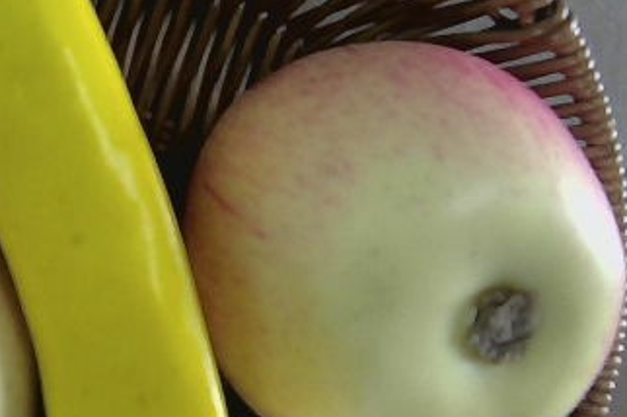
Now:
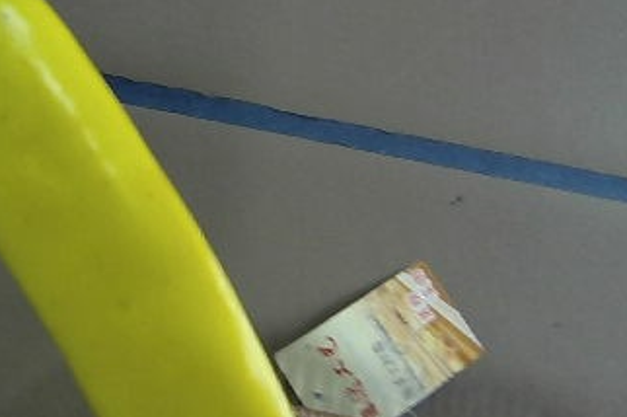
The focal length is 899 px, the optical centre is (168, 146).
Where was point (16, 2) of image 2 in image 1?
moved
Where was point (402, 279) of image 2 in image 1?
out of view
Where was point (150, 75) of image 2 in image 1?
out of view
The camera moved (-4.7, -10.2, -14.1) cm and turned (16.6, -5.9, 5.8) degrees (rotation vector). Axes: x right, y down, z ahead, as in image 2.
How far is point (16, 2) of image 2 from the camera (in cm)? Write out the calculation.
In image 1: it moved, so can't triangulate
Depth ≈ 11.0 cm
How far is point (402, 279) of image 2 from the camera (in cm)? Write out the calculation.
In image 1: out of view, so can't triangulate
Depth ≈ 35.3 cm
